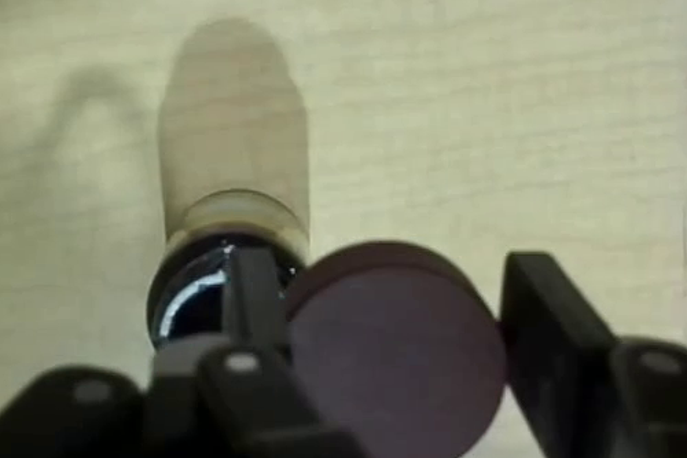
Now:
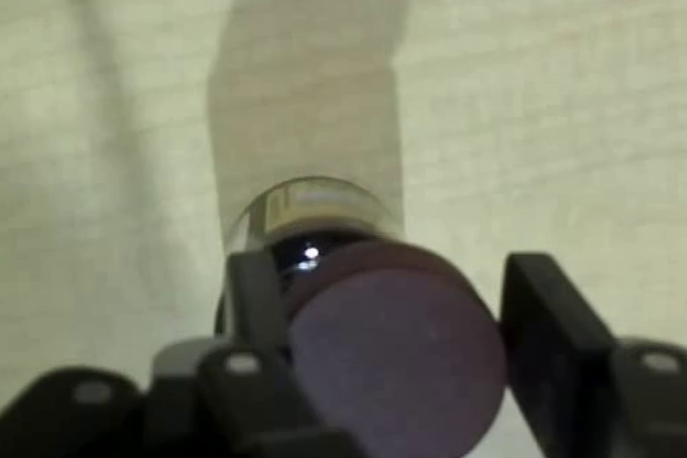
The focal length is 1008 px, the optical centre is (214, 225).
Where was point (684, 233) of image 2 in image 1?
[552, 248]
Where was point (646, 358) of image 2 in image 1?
on the gripper
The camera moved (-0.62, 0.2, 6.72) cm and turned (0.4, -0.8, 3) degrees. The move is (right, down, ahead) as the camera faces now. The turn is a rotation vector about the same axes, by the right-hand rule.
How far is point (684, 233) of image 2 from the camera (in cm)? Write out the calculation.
Same point in image 1: (552, 248)
Lens distortion: small
Without the rotation = (552, 248) rotated by (-0.4, 0.8, -3) degrees = (569, 237)
Disparity in x = 569 - 684 = -115 px
Pixels from centre = 569 - 214 = 355 px
Depth = (focal length * move right - pixels from centre * move ahead) / disparity = (1008 * (-0.62) - 355 * 6.72) / (-115) = (-624.96 - 2385.6) / (-115) = -3010.56 / (-115) = 26.2 cm
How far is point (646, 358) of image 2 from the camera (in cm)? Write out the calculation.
Same point in image 1: it moves with the camera, so can't triangulate
Estimated depth: about 12.9 cm
